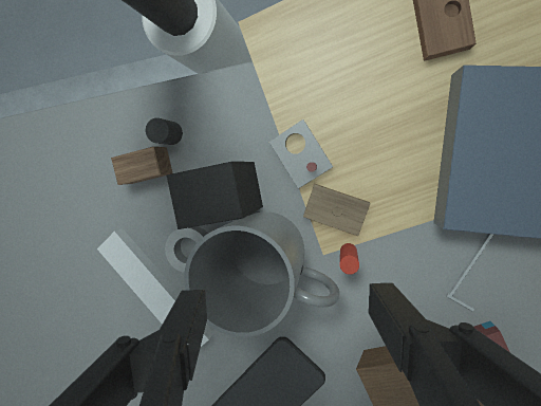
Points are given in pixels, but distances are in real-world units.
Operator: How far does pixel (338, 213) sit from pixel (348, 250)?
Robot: 0.047 m
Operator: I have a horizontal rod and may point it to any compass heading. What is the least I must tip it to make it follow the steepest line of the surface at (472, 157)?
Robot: 0°
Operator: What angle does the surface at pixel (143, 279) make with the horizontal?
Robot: 0°
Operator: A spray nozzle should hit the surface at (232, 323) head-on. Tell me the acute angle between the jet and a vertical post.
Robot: 89°
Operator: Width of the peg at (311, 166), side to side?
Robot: 0.011 m
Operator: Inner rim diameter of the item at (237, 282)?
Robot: 0.091 m
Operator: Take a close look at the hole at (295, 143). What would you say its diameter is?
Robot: 0.023 m
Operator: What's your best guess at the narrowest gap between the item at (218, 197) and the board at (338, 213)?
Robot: 0.049 m
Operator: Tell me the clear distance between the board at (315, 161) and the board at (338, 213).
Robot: 0.005 m
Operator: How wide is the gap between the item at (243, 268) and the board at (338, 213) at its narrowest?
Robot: 0.015 m
